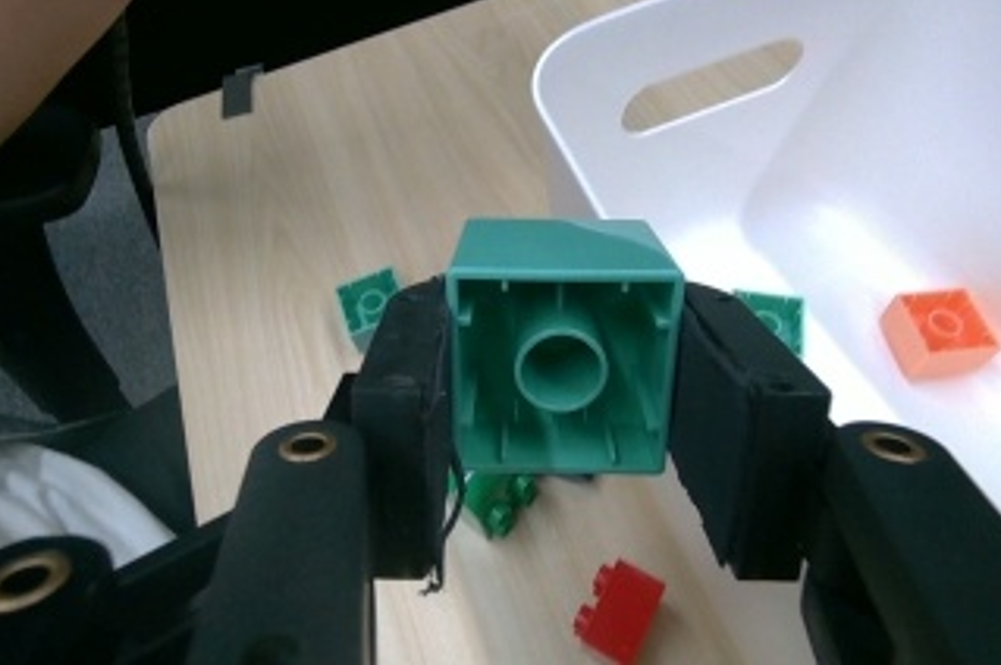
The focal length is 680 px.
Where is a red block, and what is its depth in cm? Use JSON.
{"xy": [613, 625], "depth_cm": 23.5}
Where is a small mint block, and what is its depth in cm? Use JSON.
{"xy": [362, 296], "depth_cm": 34.1}
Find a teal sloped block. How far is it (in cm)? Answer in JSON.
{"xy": [566, 425], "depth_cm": 10.7}
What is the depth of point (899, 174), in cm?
30.8
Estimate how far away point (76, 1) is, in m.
0.303
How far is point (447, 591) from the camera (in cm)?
27.8
